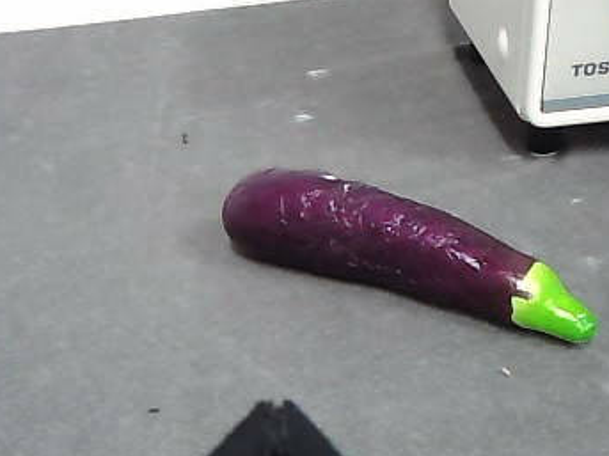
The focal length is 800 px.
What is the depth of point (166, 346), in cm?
33.8
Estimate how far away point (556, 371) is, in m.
0.300
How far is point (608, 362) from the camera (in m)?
0.302
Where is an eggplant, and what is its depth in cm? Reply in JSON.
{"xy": [315, 220], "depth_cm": 34.9}
